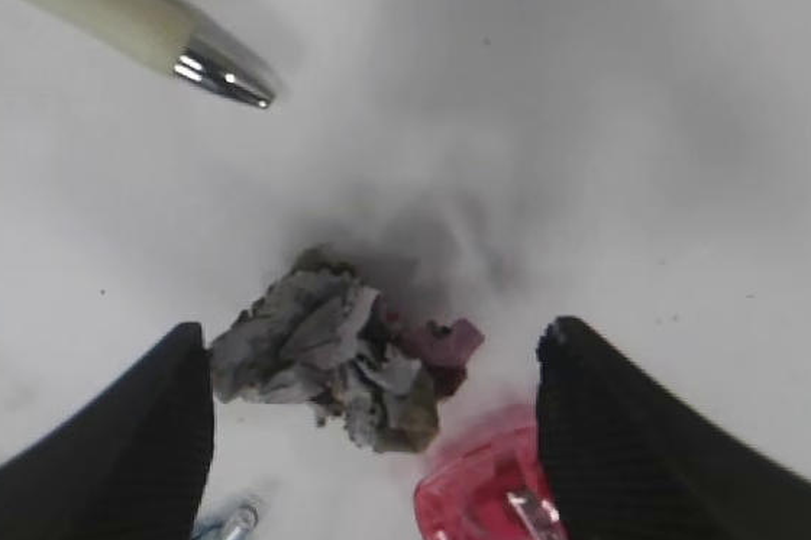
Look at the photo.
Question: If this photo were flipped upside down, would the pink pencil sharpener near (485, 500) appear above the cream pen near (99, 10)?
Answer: yes

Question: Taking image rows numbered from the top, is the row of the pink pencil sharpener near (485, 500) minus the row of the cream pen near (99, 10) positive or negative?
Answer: positive

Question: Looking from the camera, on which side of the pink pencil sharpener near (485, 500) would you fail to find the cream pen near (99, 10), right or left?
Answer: right

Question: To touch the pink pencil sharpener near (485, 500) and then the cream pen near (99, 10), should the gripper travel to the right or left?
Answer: left

